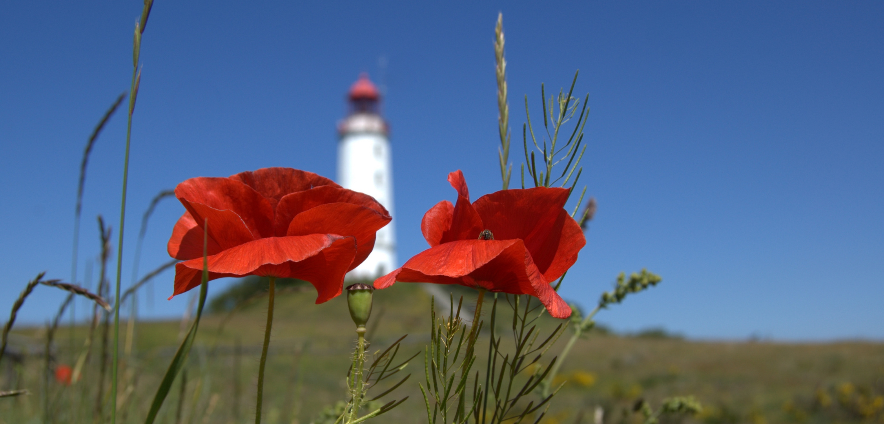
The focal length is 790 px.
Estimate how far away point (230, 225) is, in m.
0.268
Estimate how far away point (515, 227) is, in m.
0.269
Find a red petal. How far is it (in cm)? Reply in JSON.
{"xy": [277, 260], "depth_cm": 25.2}
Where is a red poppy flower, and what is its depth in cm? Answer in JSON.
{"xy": [274, 228], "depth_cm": 28.2}
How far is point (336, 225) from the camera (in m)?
0.264
